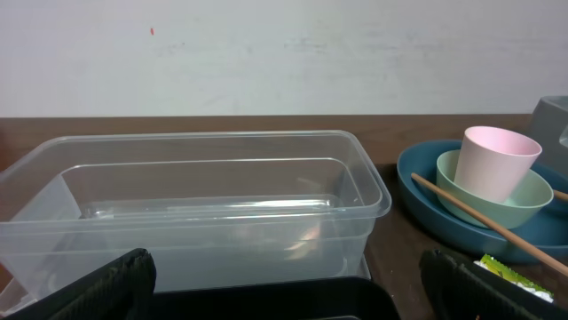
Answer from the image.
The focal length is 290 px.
<question>So how far away from us is the pink cup at [499, 160] in this picture, in mm? Leave out the unit.</question>
<answer>306</answer>
<question>How far left or right of the fingertips is the pink cup at [499, 160], in mm? Leave out the unit. Count right as positive.</question>
<answer>228</answer>
